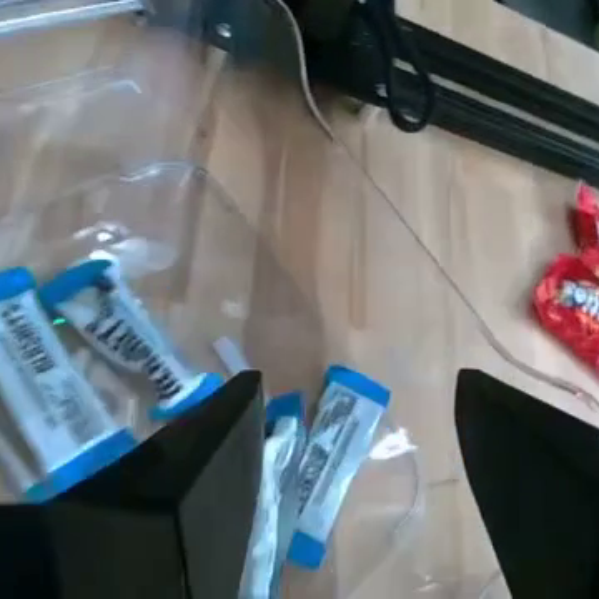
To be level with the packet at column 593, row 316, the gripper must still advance 23.9 cm.
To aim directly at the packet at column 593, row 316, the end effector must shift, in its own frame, down.
